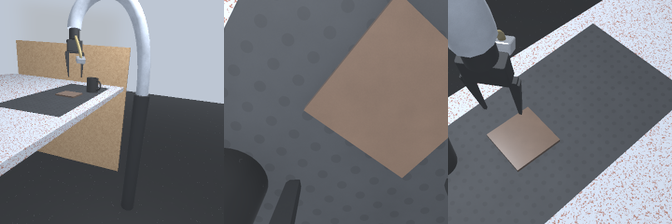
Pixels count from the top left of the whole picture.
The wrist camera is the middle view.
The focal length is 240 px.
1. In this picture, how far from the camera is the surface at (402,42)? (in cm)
15.7cm
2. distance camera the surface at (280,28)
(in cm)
16.5cm
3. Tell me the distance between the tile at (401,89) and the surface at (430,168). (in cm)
8.5cm
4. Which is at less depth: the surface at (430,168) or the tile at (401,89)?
the tile at (401,89)
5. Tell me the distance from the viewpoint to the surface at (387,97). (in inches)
6.9in
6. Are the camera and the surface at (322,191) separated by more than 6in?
yes
